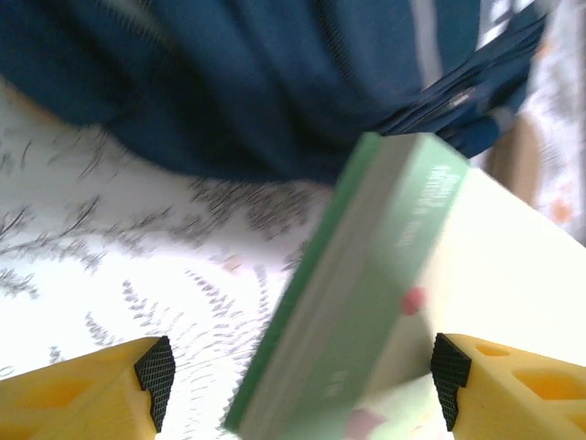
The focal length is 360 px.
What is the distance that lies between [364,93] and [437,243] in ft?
0.283

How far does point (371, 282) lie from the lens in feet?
0.293

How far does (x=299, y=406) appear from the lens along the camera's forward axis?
3.38 inches

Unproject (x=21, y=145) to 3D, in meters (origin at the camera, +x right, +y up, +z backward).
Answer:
(-0.111, 0.030, -0.143)

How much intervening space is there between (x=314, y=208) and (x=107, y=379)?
179mm

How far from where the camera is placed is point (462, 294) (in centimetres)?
10.2

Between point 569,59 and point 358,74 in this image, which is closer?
point 358,74

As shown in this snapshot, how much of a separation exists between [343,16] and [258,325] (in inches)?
6.37

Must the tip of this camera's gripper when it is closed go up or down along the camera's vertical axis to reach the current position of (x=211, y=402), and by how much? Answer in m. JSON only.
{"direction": "down", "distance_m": 0.063}

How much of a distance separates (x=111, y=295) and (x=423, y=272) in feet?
0.448

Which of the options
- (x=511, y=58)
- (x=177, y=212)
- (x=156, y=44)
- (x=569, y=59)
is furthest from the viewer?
(x=569, y=59)

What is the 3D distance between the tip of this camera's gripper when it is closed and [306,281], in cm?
1.8

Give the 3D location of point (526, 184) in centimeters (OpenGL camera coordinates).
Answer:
(23.8, 3.7, -36.6)

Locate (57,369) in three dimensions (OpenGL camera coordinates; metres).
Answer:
(-0.049, -0.031, -0.072)

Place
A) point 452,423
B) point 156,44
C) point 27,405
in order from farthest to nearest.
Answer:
1. point 156,44
2. point 452,423
3. point 27,405

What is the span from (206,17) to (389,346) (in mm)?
111

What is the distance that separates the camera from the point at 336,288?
3.54 inches

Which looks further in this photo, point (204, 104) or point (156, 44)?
point (204, 104)

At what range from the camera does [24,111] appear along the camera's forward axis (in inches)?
5.65

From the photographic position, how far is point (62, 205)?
15.1cm

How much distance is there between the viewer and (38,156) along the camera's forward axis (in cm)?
14.6

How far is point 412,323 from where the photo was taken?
0.096m

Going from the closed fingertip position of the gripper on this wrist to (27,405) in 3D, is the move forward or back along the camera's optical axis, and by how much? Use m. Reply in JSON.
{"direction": "back", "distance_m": 0.031}

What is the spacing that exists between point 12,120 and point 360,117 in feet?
0.484

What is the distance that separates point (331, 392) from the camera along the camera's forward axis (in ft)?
0.291

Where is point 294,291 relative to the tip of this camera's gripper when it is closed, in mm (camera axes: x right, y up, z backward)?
(-2, 15, -4)

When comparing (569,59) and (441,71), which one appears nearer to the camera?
(441,71)
